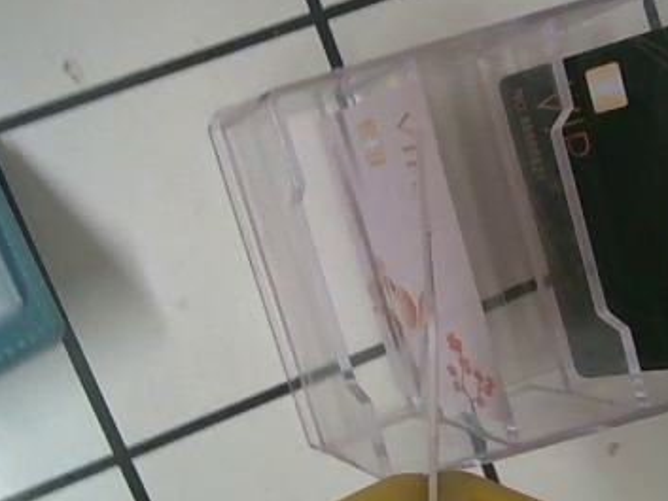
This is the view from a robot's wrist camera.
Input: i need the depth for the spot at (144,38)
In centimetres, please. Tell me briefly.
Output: In camera coordinates, the spot at (144,38) has a depth of 21.6 cm.
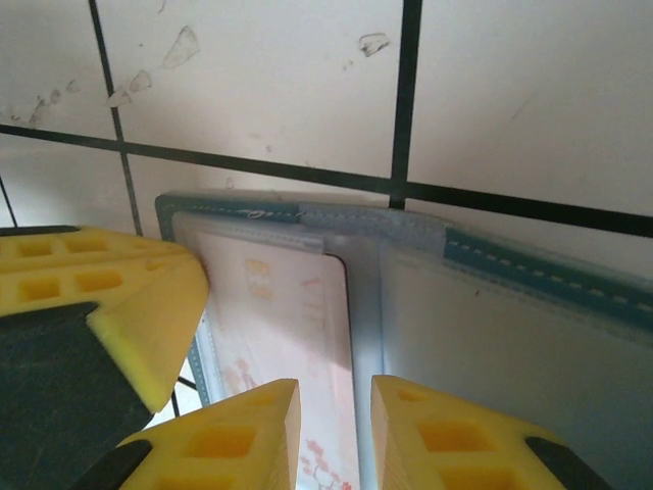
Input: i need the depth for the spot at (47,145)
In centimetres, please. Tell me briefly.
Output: In camera coordinates, the spot at (47,145) has a depth of 16.1 cm.
